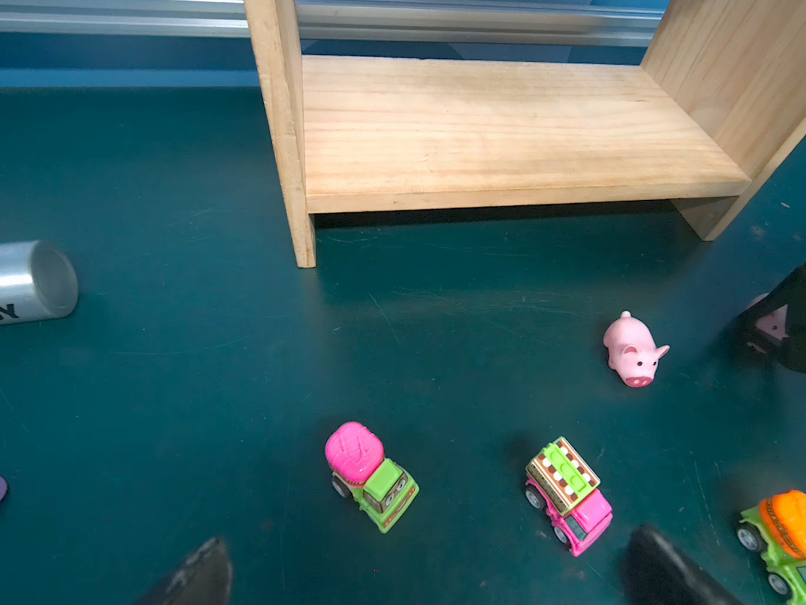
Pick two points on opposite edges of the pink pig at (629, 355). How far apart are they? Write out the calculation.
Real size ≈ 3.6 cm
Opposite edges: (615, 371), (650, 332)
Size in pixels = sqrt((650 - 615)^2 + (371 - 332)^2) = 52 px
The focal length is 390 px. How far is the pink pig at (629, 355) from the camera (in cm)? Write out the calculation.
Distance from the camera = focal length * real size / size in pixels = 390 * 3.6 / 52 = 27.0 cm
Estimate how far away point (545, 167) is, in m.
0.315
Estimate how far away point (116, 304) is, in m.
0.275
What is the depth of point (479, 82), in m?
0.381
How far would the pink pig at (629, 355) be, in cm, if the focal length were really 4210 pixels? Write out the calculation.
Distance from the camera = focal length * real size / size in pixels = 4210 * 3.6 / 52 = 291.5 cm
